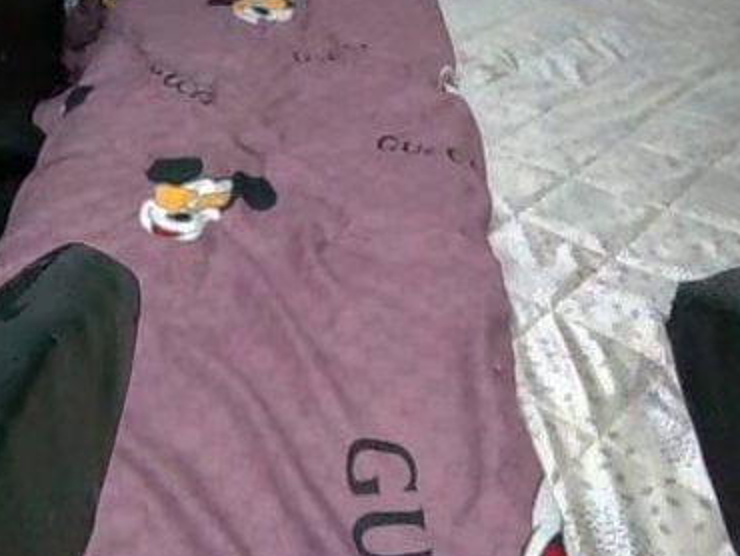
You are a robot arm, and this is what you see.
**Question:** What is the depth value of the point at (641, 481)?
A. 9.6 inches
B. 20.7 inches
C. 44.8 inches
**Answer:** B. 20.7 inches

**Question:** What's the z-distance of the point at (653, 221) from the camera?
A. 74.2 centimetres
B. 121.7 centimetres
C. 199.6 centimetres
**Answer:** A. 74.2 centimetres

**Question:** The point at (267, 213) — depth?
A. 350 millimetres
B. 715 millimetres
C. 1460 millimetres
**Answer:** B. 715 millimetres

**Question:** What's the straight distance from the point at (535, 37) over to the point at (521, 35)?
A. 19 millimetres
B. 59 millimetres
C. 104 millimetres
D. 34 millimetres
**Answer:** A. 19 millimetres

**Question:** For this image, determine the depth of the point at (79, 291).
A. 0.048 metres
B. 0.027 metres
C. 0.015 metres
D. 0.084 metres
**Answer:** D. 0.084 metres

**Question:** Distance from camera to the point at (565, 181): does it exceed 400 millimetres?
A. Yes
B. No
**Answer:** A. Yes

